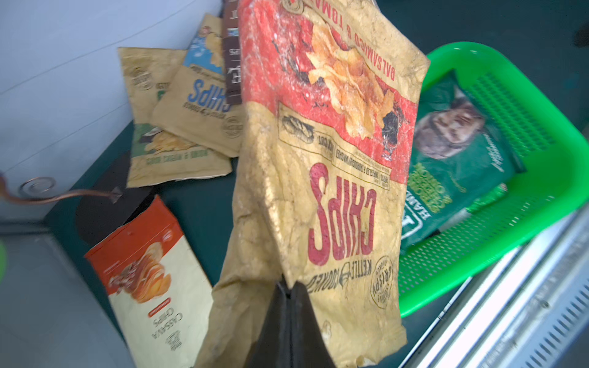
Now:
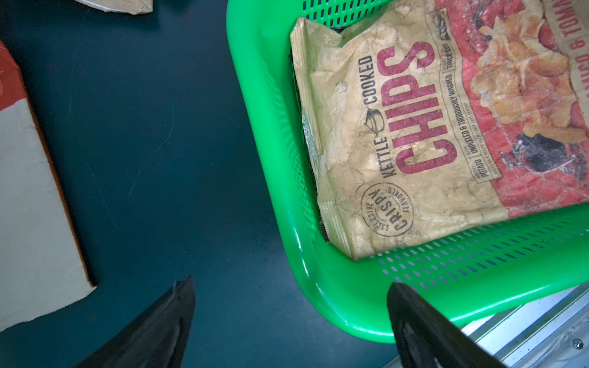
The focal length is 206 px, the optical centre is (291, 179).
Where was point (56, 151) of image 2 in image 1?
[202, 258]
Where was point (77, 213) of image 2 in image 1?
hidden
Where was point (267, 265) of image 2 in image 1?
hidden
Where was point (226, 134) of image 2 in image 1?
hidden
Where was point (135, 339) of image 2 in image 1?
on the gripper
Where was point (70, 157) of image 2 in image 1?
[209, 259]
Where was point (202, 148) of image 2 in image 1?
hidden
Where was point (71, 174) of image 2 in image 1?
[211, 268]
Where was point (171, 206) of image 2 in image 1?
hidden
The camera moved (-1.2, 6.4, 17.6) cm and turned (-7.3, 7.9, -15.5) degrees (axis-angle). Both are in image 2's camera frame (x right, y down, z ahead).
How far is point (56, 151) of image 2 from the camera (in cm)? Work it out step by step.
Same point in image 1: (202, 258)
Lens distortion: small
Without the rotation = (202, 258) rotated by (7.3, -7.9, 15.5) degrees = (154, 203)
Disparity in x = 154 - 56 = 98 px
Pixels from centre = 154 - 291 = -137 px
Depth = (focal length × move right - pixels from centre × move ahead) / disparity = (206 × (-1.2) - (-137) × 17.6) / 98 = (-247.2 - (-2411.2)) / 98 = 2164 / 98 = 22.1 cm
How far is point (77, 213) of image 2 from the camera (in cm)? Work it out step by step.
Same point in image 1: hidden, so can't triangulate
Depth ≈ 21.4 cm
